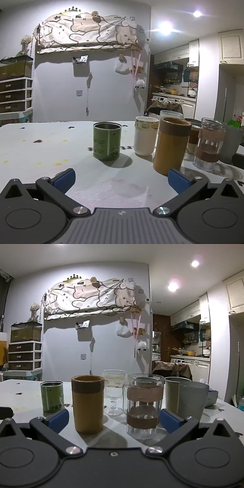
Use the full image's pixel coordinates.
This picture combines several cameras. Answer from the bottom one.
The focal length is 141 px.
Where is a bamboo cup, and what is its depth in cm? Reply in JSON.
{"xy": [87, 404], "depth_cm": 27.0}
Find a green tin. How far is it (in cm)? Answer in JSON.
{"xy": [52, 396], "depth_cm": 36.8}
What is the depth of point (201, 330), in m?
2.493
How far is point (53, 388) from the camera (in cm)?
36.7
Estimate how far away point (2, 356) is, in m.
1.232
